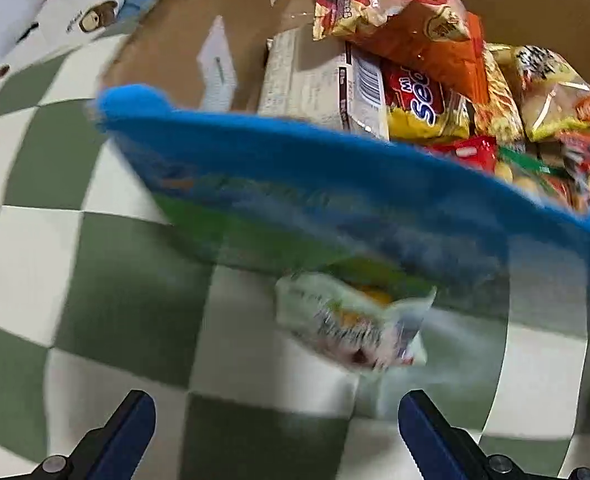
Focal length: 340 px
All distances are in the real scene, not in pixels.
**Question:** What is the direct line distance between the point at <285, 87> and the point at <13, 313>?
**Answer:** Close to 7.2 inches.

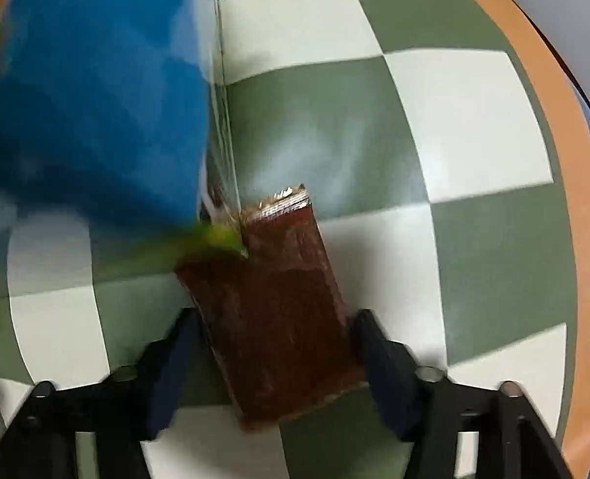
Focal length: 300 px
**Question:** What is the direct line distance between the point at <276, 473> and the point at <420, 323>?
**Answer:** Close to 3.9 inches.

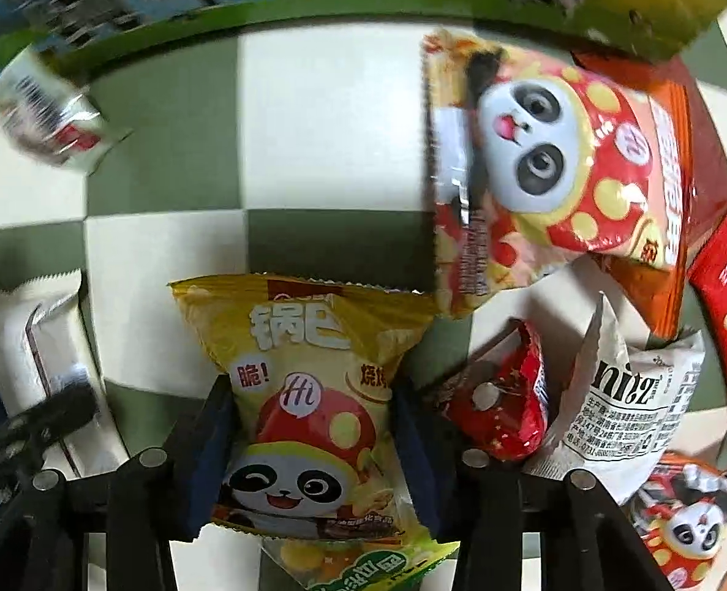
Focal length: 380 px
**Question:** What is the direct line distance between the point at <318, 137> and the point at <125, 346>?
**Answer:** Close to 5.4 inches.

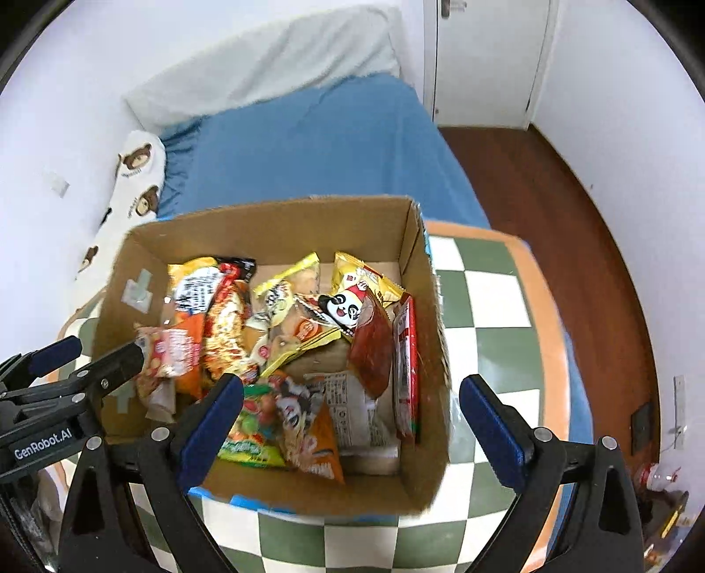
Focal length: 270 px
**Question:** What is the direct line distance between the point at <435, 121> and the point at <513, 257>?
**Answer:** Close to 67.9 inches.

